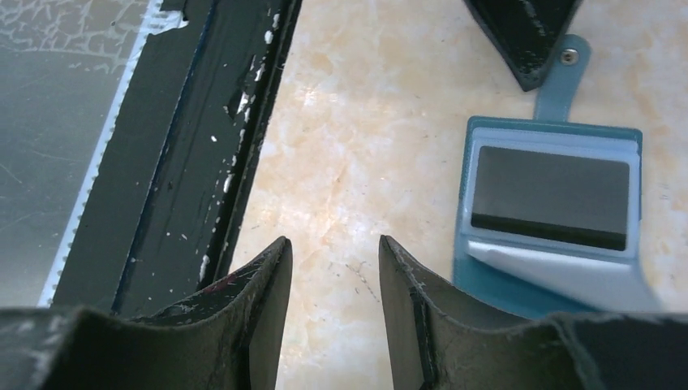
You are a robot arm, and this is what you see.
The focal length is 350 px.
Tell me how far into the scene the surface at [24, 61] sits, measured from the camera.
a) 32.7 centimetres
b) 53.9 centimetres
Answer: a)
Tell me how far into the scene the surface at [122, 143] sits, measured from the camera.
a) 52.0 centimetres
b) 28.5 centimetres
Answer: b)
Tell me how far into the scene the surface at [443, 96] sits, measured from the camera.
a) 54.0 centimetres
b) 24.9 centimetres
Answer: b)
